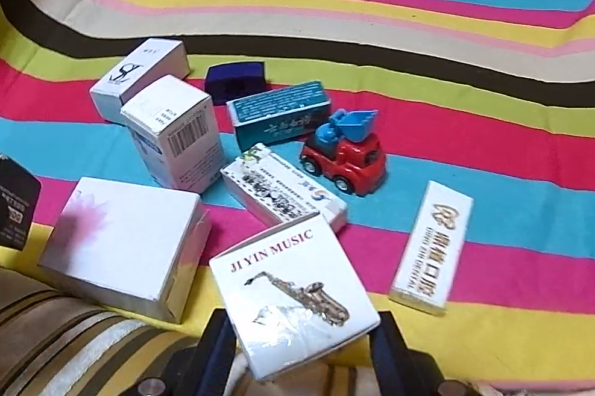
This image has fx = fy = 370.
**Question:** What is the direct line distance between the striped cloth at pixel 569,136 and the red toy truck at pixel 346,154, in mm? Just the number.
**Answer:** 226

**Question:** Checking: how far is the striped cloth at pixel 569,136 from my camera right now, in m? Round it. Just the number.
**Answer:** 0.27

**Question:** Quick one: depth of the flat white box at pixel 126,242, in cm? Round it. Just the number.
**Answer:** 18

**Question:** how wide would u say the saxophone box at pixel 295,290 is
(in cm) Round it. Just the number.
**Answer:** 4

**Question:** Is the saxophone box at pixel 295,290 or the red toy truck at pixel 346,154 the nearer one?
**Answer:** saxophone box

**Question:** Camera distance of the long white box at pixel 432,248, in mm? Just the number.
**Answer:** 197

